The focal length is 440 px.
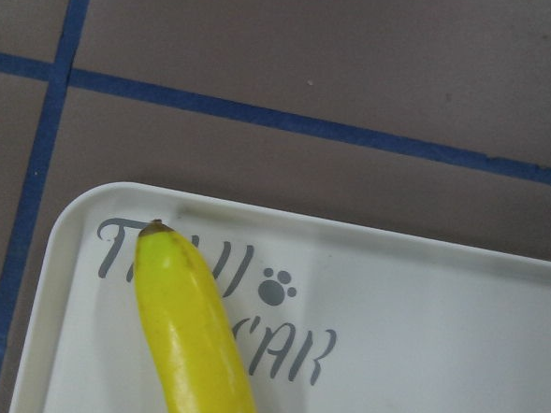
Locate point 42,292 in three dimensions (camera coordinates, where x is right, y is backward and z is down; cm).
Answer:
(-10.9, -20.2, 4.1)

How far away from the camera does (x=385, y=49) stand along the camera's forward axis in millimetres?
246

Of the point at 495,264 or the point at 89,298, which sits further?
the point at 495,264

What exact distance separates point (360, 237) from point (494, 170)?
89 mm

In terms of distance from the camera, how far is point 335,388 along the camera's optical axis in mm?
223

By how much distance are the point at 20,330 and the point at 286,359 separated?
13.3 centimetres

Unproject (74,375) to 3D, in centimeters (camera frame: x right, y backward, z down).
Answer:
(-9.8, -21.0, 8.2)

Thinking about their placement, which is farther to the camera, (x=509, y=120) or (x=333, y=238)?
(x=509, y=120)

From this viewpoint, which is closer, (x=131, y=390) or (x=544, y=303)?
(x=131, y=390)

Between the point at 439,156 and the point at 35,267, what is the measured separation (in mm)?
220

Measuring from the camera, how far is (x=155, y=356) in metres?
0.186

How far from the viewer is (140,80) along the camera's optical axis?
229 millimetres

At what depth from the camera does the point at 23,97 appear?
222 millimetres

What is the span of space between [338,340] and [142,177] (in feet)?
0.434

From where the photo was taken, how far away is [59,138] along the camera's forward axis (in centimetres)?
22.2

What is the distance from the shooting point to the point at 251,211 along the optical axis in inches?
8.63

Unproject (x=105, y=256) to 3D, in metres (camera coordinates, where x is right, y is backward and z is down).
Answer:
(-0.085, -0.216, 0.025)

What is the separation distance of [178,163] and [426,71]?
5.80 inches

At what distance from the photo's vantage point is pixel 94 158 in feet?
0.731

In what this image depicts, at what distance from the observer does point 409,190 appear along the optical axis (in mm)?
240

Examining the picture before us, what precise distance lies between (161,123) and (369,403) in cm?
18.1
